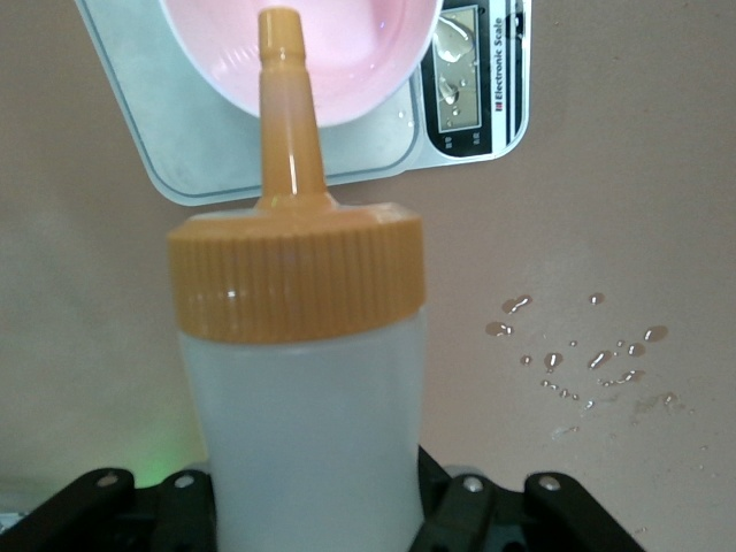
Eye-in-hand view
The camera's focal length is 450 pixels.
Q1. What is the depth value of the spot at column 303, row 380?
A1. ~8.3 centimetres

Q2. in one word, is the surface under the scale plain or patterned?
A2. plain

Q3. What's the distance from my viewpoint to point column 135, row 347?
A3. ~34.6 centimetres

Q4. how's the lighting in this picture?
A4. it's fairly dim and a bit hazy, with a faint green glow near the lower left.

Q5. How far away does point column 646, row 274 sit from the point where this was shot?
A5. ~28.6 centimetres

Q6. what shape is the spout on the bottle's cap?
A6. it's a long, narrow nozzle that tapers toward the tip.

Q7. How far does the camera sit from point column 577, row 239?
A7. ~27.8 centimetres

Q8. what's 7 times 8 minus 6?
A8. it's 50

